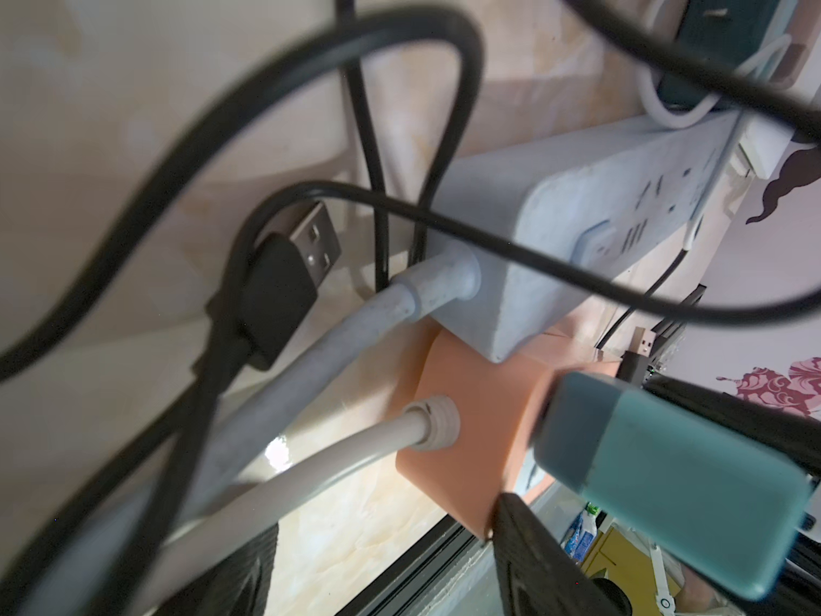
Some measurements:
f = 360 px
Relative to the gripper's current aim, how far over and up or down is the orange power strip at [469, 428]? right by 24 mm, up by 19 mm
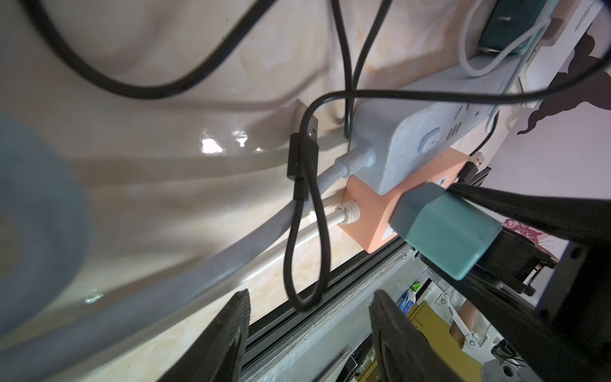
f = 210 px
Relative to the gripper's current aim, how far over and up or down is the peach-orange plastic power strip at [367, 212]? right by 38 mm, up by 14 mm
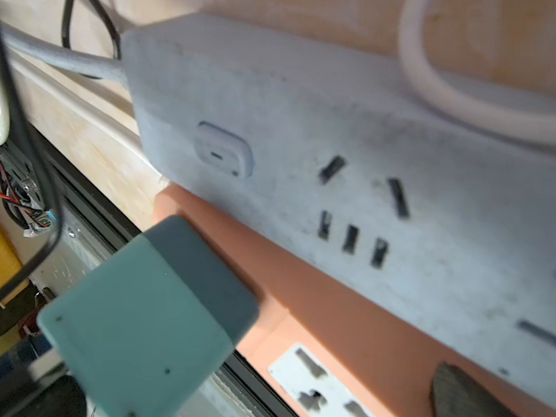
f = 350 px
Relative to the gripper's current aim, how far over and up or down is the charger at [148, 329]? left by 30 mm, up by 17 mm
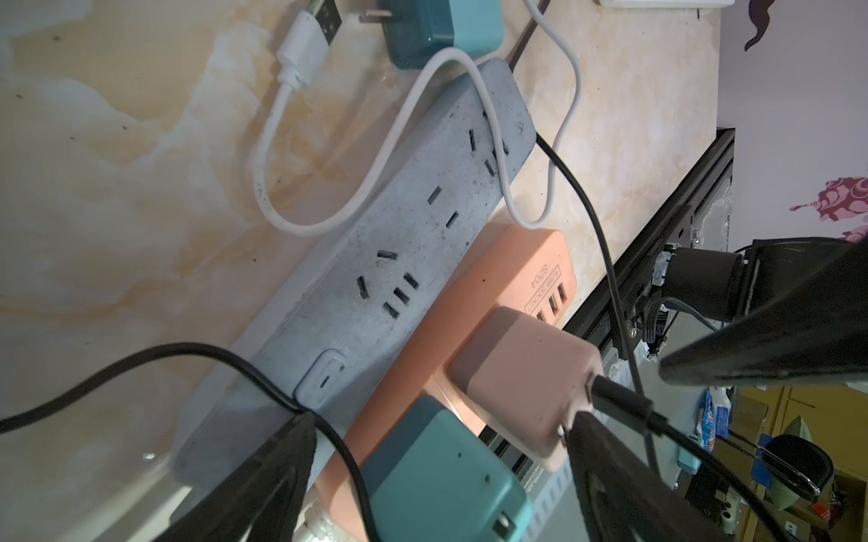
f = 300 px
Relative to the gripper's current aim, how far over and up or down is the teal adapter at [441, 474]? right by 2 mm, down by 8 mm
